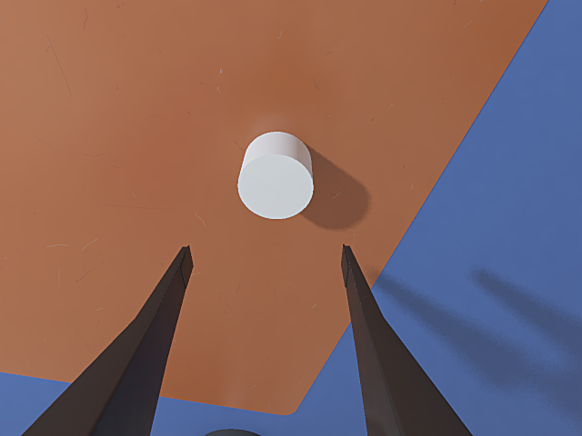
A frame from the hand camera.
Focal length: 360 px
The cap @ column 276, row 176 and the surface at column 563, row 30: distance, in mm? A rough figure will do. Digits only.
167
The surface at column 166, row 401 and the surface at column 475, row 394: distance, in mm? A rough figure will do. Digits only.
348
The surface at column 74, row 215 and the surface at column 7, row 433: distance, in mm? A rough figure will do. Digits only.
412
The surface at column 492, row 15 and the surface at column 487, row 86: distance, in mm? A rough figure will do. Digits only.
36
